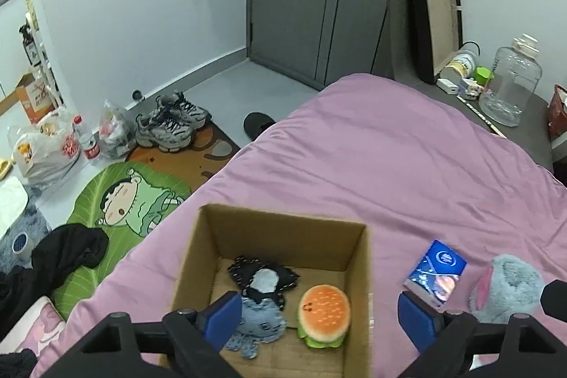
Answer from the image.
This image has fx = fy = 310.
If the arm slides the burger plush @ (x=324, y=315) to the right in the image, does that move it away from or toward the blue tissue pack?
Toward
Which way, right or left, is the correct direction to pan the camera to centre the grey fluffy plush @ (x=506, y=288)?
Right
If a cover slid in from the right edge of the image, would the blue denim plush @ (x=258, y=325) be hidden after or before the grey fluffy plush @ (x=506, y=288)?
After
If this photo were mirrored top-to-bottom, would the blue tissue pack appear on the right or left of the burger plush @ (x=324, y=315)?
Right
